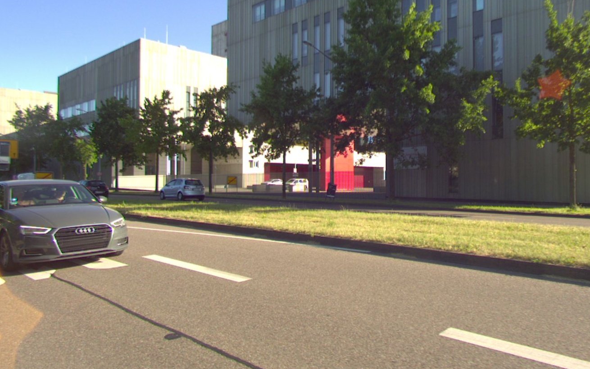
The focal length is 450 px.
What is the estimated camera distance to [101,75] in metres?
77.8

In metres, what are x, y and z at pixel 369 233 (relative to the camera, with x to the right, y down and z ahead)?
(1.59, 1.00, 9.42)

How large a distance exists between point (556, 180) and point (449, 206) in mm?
6568

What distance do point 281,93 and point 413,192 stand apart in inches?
474

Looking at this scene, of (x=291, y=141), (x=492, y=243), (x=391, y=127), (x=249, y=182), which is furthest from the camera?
(x=249, y=182)

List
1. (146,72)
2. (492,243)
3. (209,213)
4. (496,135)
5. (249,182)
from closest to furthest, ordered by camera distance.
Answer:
(492,243)
(209,213)
(496,135)
(249,182)
(146,72)

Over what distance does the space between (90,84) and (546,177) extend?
7636cm

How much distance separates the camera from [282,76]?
33.0 metres

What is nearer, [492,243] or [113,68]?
[492,243]

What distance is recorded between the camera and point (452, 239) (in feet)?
27.5

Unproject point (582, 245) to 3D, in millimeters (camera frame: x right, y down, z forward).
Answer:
(4812, 1008, 7141)

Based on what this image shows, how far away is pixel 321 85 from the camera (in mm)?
40289

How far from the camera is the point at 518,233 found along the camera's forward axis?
900 centimetres

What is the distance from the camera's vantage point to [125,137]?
5793 centimetres

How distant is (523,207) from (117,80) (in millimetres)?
65725

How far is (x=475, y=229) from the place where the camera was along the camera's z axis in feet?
32.4

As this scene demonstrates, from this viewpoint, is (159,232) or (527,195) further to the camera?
(527,195)

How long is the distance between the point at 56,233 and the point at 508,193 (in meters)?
26.4

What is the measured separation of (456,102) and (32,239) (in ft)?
76.4

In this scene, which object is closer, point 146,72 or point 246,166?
point 146,72

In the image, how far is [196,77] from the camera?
7321cm

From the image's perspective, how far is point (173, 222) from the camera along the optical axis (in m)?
13.7

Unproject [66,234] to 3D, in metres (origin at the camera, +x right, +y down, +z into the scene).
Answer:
(-4.13, 0.88, 8.70)
